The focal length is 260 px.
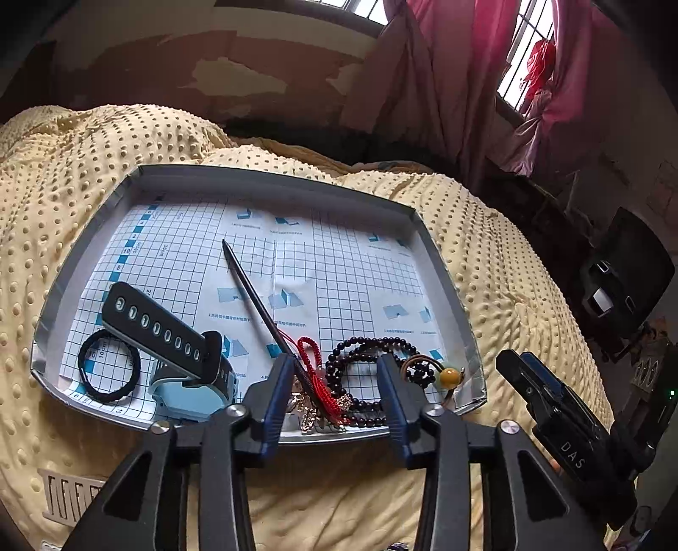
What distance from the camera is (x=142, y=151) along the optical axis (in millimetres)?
245

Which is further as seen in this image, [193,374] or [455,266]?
[455,266]

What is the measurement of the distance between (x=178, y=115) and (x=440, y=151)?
0.97 meters

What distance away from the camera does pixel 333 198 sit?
0.935 feet

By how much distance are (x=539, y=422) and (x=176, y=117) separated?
0.56 m

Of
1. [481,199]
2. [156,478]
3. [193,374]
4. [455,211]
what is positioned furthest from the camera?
[481,199]

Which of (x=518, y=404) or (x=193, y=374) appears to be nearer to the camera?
(x=193, y=374)

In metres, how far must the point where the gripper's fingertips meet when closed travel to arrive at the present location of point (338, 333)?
0.08

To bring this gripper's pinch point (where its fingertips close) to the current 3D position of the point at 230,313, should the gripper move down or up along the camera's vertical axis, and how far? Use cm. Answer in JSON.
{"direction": "up", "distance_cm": 2.2}

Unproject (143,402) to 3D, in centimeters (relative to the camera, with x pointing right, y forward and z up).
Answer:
(-12.5, 12.5, -7.0)

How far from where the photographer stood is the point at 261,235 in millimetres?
242

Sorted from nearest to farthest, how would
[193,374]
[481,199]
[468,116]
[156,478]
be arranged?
[156,478]
[193,374]
[468,116]
[481,199]

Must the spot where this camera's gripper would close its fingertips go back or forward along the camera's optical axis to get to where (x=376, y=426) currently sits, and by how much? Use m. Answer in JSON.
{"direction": "forward", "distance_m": 0.029}

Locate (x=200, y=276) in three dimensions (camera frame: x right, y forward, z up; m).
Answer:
(-0.109, 0.192, 0.015)

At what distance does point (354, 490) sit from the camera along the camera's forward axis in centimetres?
13.6

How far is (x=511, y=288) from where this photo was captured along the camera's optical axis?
1.131 ft

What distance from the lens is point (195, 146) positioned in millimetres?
327

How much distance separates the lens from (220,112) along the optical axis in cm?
75.7

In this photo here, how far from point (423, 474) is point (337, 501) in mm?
64

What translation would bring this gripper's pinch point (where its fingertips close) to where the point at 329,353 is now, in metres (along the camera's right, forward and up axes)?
(-0.004, 0.064, -0.009)

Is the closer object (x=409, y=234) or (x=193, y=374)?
(x=193, y=374)

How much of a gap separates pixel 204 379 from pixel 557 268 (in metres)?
1.60

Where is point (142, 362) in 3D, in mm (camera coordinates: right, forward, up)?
(-132, 139, -46)

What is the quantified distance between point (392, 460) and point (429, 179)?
18.93 inches

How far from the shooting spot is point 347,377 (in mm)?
189

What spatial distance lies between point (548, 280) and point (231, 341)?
565 mm

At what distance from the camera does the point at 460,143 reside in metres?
0.84
